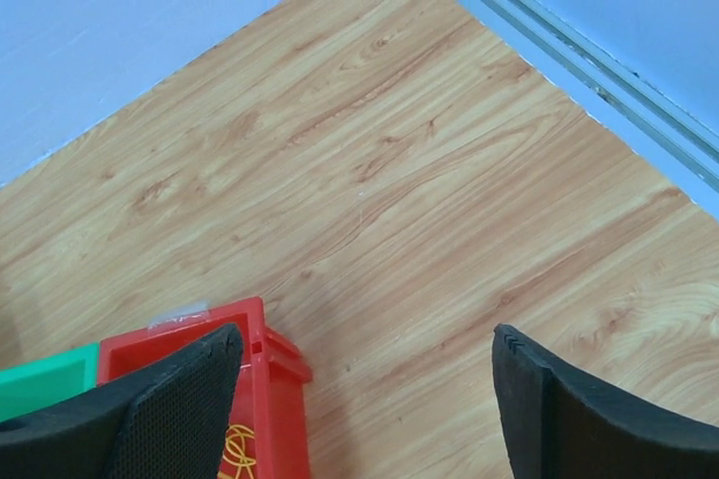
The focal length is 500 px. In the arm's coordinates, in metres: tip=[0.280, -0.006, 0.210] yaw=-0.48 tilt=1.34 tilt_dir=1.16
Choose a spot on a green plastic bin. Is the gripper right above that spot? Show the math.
Green plastic bin: pixel (23, 389)
Spot straight below the gripper: (466, 438)
Gap right in the picture ≈ -0.305 m
Gap up in the picture ≈ 0.034 m
Picture right, in the arm's axes = (cos(yaw), sin(yaw)) = (cos(-0.48), sin(-0.48)) = (0.887, -0.462)
Picture up, in the arm's axes = (-sin(yaw), cos(yaw)) = (0.462, 0.887)
Move = gap right · picture right + gap up · picture up = -0.305 · (0.887, -0.462) + 0.034 · (0.462, 0.887) = (-0.255, 0.171) m
Target = tip + move = (0.280, -0.006) + (-0.255, 0.171) = (0.025, 0.165) m
Length of the move = √((-0.255)² + 0.171²) = 0.307 m
Lined up (within 0.02 m)? 0.307 ≥ 0.02, so no
